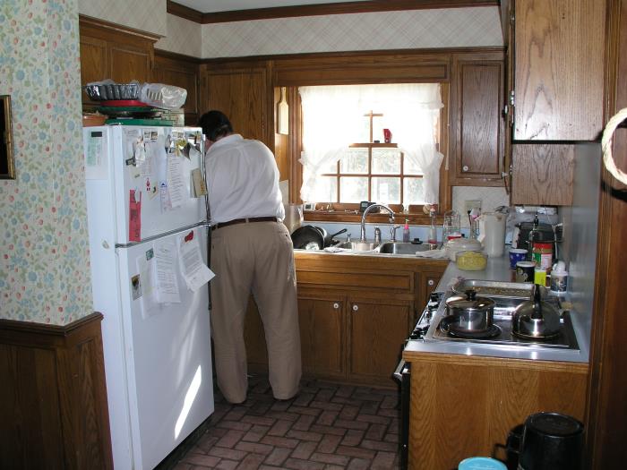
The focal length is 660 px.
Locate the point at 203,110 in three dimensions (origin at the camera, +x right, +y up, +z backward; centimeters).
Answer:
(-73, 83, -442)

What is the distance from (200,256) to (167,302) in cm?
38

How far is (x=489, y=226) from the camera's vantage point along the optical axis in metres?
3.67

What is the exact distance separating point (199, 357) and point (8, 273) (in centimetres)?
100

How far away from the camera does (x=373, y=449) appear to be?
3.11 meters

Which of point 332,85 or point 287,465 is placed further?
point 332,85

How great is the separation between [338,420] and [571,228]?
1.52 m

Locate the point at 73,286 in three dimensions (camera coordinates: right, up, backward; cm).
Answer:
(-90, -19, -247)

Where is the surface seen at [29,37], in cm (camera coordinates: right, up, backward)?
(-100, 70, -232)

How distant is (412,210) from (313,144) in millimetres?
813

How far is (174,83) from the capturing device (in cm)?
412

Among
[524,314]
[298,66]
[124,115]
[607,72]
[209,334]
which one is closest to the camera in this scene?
[607,72]

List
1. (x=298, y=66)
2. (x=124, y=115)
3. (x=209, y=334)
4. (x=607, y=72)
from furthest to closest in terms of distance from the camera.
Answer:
(x=298, y=66) → (x=209, y=334) → (x=124, y=115) → (x=607, y=72)

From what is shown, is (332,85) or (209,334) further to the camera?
(332,85)

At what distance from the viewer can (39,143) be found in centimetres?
236

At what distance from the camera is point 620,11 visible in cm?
149

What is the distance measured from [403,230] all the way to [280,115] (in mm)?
1117

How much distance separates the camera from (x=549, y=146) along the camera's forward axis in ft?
8.31

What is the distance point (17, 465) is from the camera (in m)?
2.61

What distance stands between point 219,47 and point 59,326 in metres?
2.54

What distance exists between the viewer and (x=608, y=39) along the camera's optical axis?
5.22 feet

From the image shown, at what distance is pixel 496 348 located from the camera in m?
2.16

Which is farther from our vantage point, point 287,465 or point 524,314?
point 287,465
